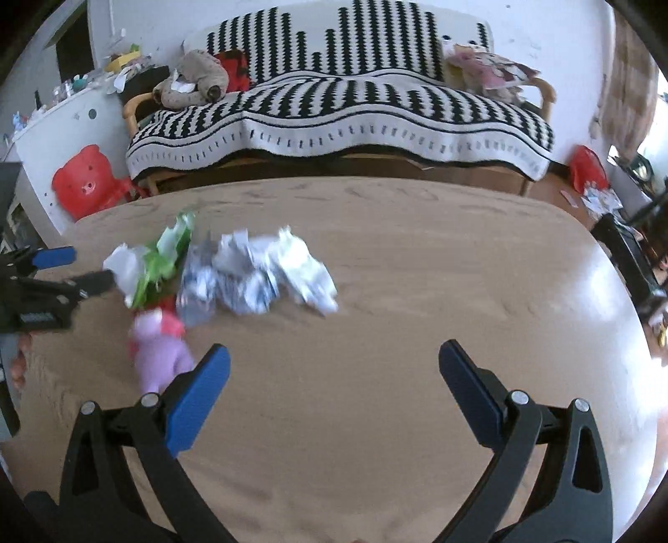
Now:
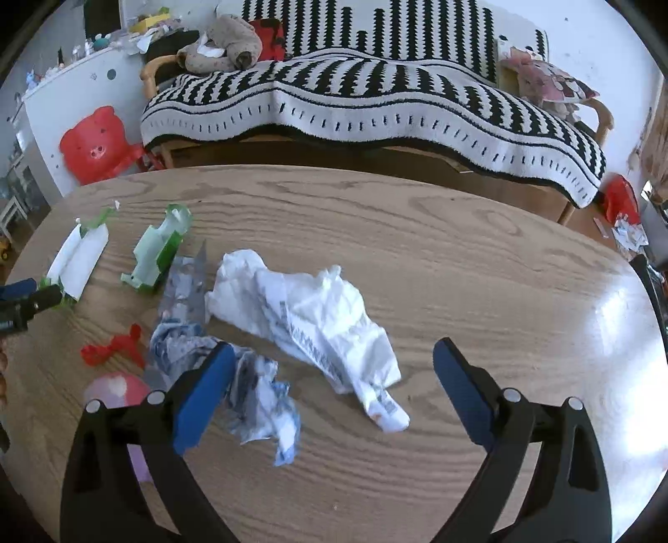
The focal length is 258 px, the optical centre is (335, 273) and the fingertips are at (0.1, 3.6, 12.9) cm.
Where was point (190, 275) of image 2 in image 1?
[199, 253]
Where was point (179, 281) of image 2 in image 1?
[192, 261]
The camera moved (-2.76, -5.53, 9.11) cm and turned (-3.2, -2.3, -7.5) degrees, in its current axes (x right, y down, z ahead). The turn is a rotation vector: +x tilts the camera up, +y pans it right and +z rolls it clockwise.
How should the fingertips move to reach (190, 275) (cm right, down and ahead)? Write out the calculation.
Same point in image 1: (199, 253)
Lens distortion: too large to triangulate
Depth by eye ≈ 16.2 cm
Right of the camera ≈ -10.3 cm
Down from the camera ≈ 0.1 cm
Offset = (right, down, depth) - fingertips = (-10.3, 0.1, 16.2) - (0.1, 3.6, 12.9) = (-10.4, -3.5, 3.3) cm
Is that point where the fingertips would close? no
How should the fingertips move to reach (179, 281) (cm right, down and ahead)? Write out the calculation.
Same point in image 1: (192, 261)
Lens distortion: too large to triangulate
Depth by eye ≈ 15.5 cm
Right of the camera ≈ -10.8 cm
Down from the camera ≈ 0.5 cm
Offset = (right, down, depth) - fingertips = (-10.8, 0.5, 15.5) - (0.1, 3.6, 12.9) = (-10.9, -3.1, 2.6) cm
Is that point where the fingertips would close? no
